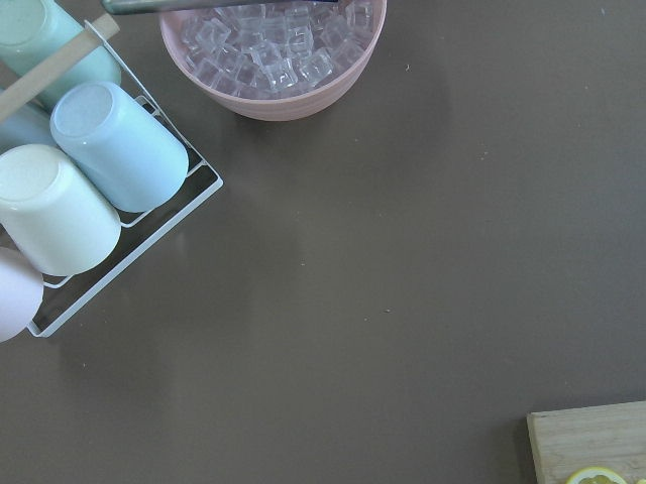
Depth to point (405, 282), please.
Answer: 436 mm from the camera.
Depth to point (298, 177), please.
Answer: 466 mm from the camera.
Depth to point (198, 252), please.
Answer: 453 mm from the camera.
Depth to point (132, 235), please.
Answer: 457 mm from the camera.
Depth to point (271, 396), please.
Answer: 418 mm from the camera.
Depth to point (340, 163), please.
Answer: 467 mm from the camera.
